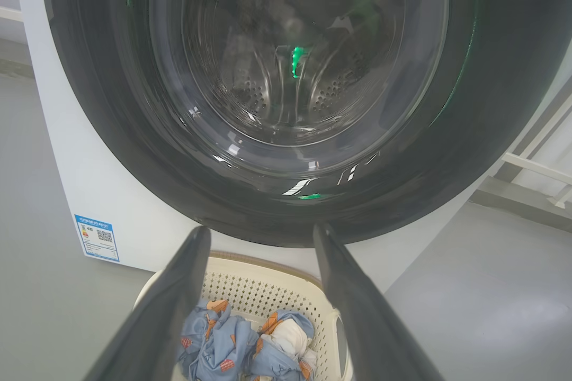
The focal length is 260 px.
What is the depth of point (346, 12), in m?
0.27
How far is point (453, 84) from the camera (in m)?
0.25
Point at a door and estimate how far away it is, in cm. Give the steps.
Location: (90, 105)
Edge pixels: (92, 123), (525, 123)
Apparent span = 525 − 92 = 433 px
Real span ≈ 46.1 cm
Depth = focal length × real span / apparent span = 260 × 46.1 / 433 = 27.7 cm
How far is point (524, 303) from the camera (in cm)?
76.7
